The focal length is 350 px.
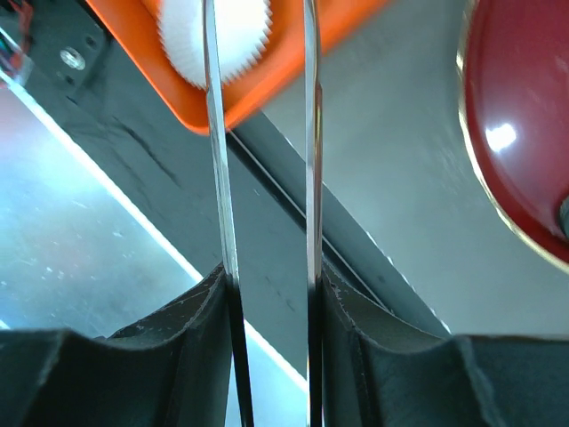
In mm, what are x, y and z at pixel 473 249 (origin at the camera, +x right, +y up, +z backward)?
(139, -24, -254)

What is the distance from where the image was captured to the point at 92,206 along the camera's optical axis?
338 mm

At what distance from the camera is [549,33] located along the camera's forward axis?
0.606ft

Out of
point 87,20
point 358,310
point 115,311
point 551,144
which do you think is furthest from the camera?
point 115,311

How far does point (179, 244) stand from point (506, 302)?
0.279 meters

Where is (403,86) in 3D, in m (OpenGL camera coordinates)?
(0.076, 0.082, -0.220)

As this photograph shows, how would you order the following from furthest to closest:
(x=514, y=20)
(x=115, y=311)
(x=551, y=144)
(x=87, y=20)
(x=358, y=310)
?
(x=115, y=311) → (x=87, y=20) → (x=551, y=144) → (x=514, y=20) → (x=358, y=310)

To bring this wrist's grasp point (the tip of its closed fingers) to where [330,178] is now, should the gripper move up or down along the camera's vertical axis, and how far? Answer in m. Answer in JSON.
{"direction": "up", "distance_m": 0.049}

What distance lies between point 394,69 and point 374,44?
20 millimetres

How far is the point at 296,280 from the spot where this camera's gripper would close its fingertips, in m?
0.165

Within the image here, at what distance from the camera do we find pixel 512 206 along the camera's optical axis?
218 millimetres

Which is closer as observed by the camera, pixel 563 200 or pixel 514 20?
pixel 514 20

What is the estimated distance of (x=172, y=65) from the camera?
22.9cm

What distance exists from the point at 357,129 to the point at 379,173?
0.035 m

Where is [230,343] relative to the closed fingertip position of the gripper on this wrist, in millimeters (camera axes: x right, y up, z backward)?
(-15, -23, 31)

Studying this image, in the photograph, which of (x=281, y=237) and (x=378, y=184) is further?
(x=281, y=237)

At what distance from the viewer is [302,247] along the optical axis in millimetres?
295

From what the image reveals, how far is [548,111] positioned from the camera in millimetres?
200

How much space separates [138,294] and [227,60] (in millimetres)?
268

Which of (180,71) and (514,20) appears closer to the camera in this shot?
(514,20)

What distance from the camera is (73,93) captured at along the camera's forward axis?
28.6 cm

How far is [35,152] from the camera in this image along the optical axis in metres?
0.330

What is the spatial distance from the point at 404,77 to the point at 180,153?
17.8 cm

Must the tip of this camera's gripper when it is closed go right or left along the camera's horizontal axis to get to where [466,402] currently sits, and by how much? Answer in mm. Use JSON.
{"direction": "right", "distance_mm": 22}

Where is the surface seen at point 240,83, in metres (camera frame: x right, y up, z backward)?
(-0.029, 0.087, -0.226)

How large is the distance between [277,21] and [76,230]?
290 millimetres

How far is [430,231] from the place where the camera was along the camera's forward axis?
257 millimetres
